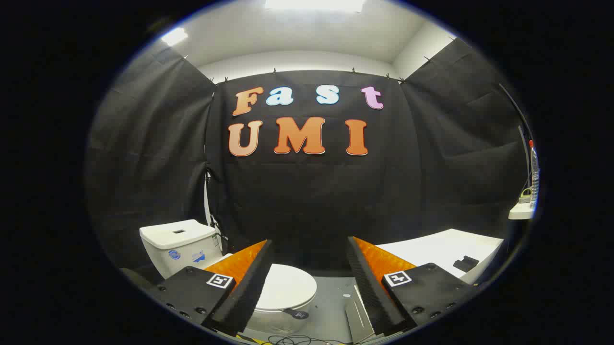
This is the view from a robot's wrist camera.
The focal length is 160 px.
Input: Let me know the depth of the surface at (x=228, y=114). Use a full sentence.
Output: The image puts the surface at (x=228, y=114) at a depth of 1.33 meters.
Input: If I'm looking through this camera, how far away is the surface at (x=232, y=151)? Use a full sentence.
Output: The depth of the surface at (x=232, y=151) is 1.31 meters.
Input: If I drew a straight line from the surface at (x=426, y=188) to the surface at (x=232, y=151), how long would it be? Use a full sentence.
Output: distance from the surface at (x=426, y=188) to the surface at (x=232, y=151) is roughly 1.83 meters
